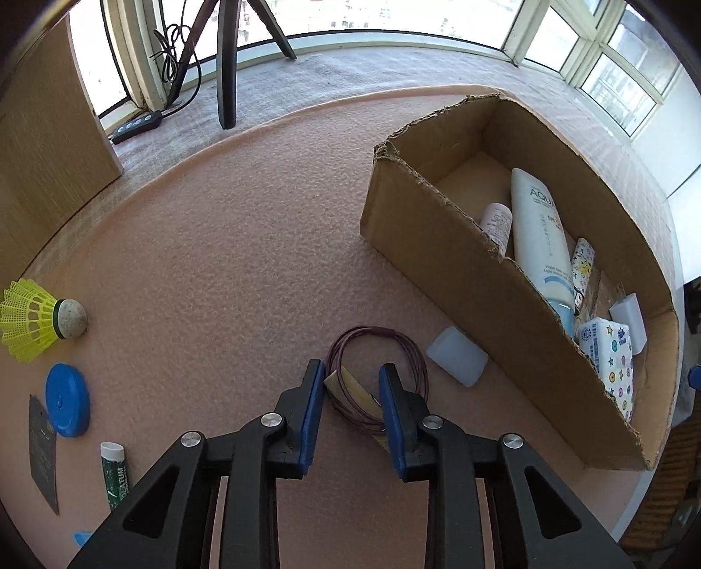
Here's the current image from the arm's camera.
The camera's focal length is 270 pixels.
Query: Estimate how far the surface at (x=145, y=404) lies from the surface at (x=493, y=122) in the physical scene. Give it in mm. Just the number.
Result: 314
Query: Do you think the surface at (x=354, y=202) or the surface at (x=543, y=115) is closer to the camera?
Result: surface at (x=354, y=202)
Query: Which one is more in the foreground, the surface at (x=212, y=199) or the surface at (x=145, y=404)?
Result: surface at (x=145, y=404)
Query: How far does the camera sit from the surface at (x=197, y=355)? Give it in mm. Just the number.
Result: 120
